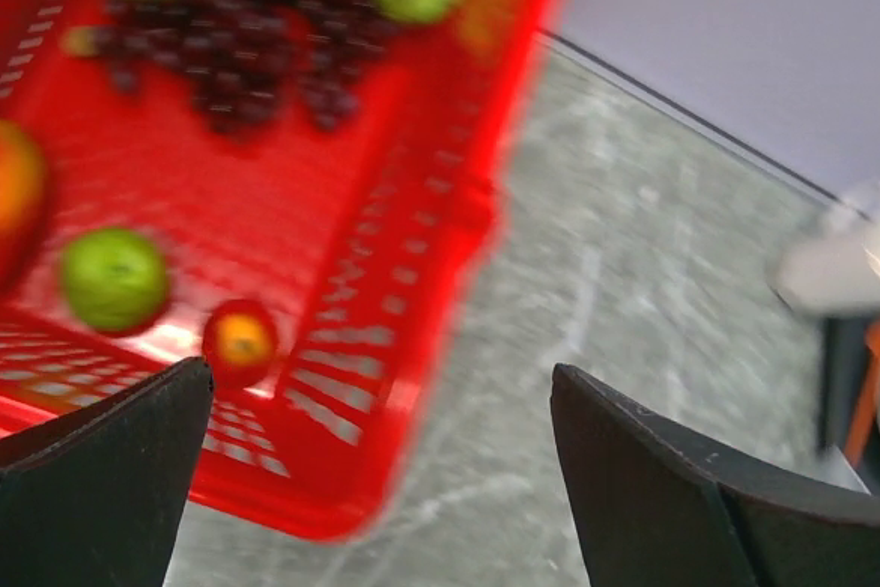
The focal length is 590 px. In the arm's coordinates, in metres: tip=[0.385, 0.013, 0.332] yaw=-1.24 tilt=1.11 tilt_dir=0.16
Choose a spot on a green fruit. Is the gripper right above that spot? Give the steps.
Green fruit: at (113, 271)
Where the gripper would land: (270, 404)
Gap right in the image ≈ -0.104 m
Gap up in the image ≈ 0.077 m
Image right, in the arm's axes = (cos(yaw), sin(yaw)) = (cos(-1.24), sin(-1.24)) = (0.325, -0.946)
Image up, in the arm's axes = (-sin(yaw), cos(yaw)) = (0.946, 0.325)
Move = gap right × image right + gap up × image up = -0.104 × (0.325, -0.946) + 0.077 × (0.946, 0.325) = (0.039, 0.123) m
Goal = tip + move = (0.385, 0.013) + (0.039, 0.123) = (0.424, 0.136) m
Length of the move = √(0.039² + 0.123²) = 0.129 m
Lined up (within 0.02 m)? 0.129 ≥ 0.02, so no
